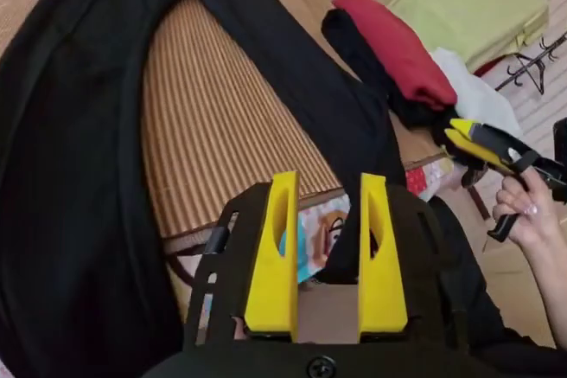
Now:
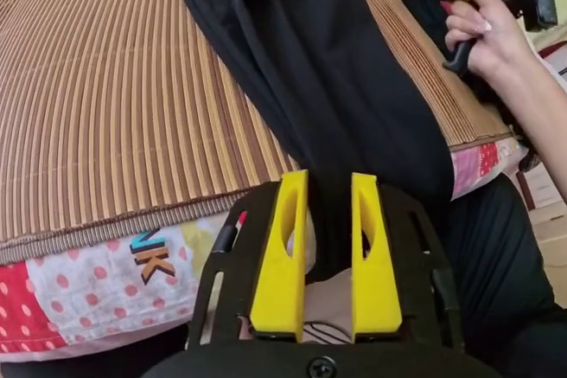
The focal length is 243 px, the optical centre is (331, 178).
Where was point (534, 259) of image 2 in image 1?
[473, 279]
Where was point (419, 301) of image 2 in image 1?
on the gripper
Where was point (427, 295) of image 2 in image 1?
on the gripper
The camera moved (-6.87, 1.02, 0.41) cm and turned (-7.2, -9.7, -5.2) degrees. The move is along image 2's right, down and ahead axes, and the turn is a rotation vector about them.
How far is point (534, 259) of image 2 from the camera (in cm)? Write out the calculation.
Match in image 1: (473, 279)
Lens distortion: too large to triangulate
Depth by eye: about 31.8 cm
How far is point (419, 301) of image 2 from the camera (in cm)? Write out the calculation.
Match in image 1: it moves with the camera, so can't triangulate
Depth by eye: about 6.6 cm
